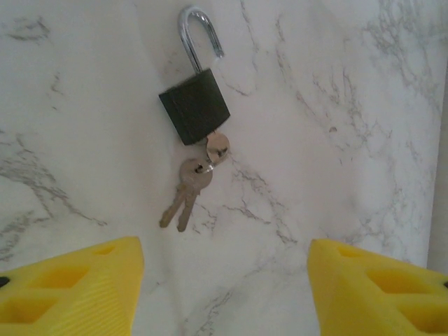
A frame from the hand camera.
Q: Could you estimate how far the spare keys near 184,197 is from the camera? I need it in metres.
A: About 0.142 m from the camera.
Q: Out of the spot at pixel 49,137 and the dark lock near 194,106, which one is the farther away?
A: That's the dark lock near 194,106.
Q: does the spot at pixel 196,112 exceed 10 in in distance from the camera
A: no
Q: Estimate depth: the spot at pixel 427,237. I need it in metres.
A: I'd estimate 0.502 m.
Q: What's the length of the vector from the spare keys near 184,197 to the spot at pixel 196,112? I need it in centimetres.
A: That's roughly 4.3 cm.
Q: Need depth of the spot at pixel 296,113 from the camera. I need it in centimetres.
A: Roughly 20.8 cm.
